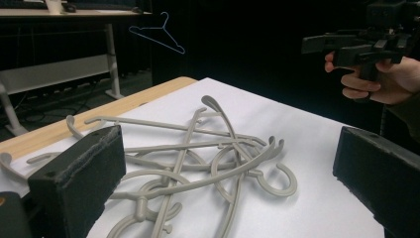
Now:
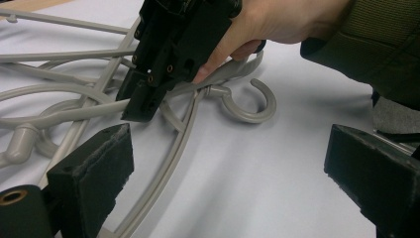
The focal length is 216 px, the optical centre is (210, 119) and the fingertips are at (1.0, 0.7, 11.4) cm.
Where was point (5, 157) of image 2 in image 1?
[135, 217]
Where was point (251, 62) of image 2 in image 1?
[275, 149]
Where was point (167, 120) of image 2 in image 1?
[220, 194]
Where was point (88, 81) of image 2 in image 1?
[166, 166]
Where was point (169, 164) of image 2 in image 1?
[225, 228]
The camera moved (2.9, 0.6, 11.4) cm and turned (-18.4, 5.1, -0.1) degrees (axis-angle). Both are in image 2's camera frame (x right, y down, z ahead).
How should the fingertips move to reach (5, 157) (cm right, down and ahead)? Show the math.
In image 1: (135, 217)
Lens distortion: small
Without the rotation = (135, 217) rotated by (18.4, -5.1, 0.1) degrees = (120, 143)
Shift in x = 120 − 5 = 115 px
Pixels from centre = 120 − 210 = -90 px
Depth = (focal length × move right − pixels from centre × move ahead) ÷ shift = (216 × 2.9 − (-90) × 11.4) ÷ 115 = (626.4 − (-1026)) ÷ 115 = 1652.4 ÷ 115 = 14.4 cm
Right of the camera = (x − centre x) × depth ÷ focal length = (5 − 210) × 14.4 ÷ 216 = -13.7 cm
Down from the camera = (y − centre y) × depth ÷ focal length = (157 − 119) × 14.4 ÷ 216 = 2.5 cm
From the fingertips = (right, down, depth) − fingertips = (-13.7, 2.5, 14.4) − (1.0, 0.7, 11.4) = (-14.7, 1.8, 3.0) cm
Between the fingers? no
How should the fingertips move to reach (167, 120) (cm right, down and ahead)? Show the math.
In image 1: (220, 194)
Lens distortion: small
Without the rotation = (220, 194) rotated by (18.4, -5.1, 0.1) degrees = (201, 122)
Shift in x = 201 − 167 = 34 px
Pixels from centre = 201 − 210 = -9 px
Depth = (focal length × move right − pixels from centre × move ahead) ÷ shift = (216 × 2.9 − (-9) × 11.4) ÷ 34 = (626.4 − (-102.6)) ÷ 34 = 729 ÷ 34 = 21.4 cm
Right of the camera = (x − centre x) × depth ÷ focal length = (167 − 210) × 21.4 ÷ 216 = -4.3 cm
Down from the camera = (y − centre y) × depth ÷ focal length = (120 − 119) × 21.4 ÷ 216 = 0.1 cm
From the fingertips = (right, down, depth) − fingertips = (-4.3, 0.1, 21.4) − (1.0, 0.7, 11.4) = (-5.3, -0.6, 10.0) cm
Between the fingers? no
